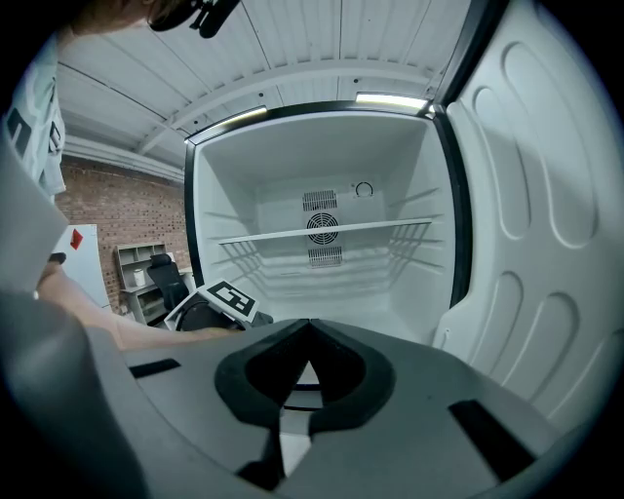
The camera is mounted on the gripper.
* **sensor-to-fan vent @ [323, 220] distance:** 37 cm
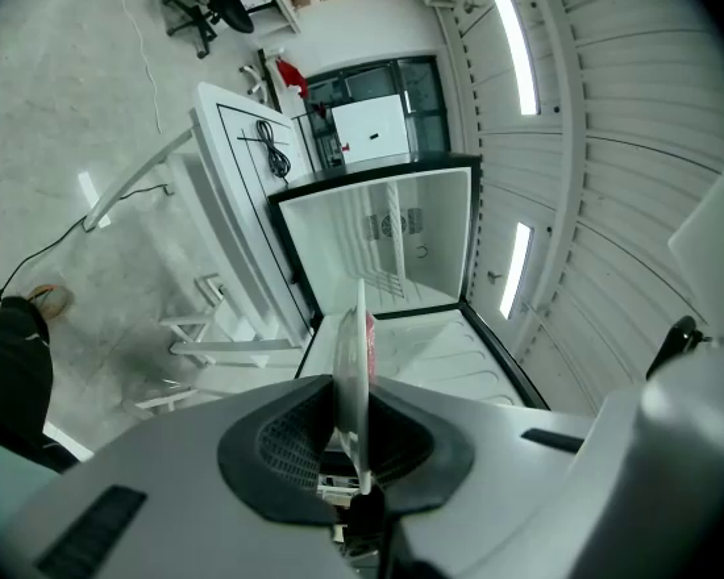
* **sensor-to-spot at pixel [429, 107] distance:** 236 cm
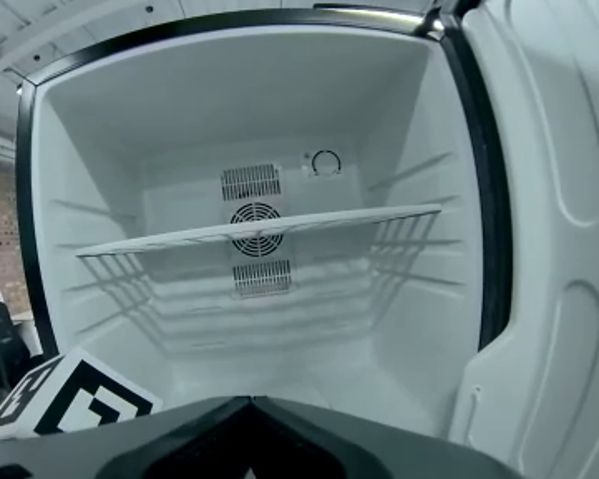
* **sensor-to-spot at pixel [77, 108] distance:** 17 cm
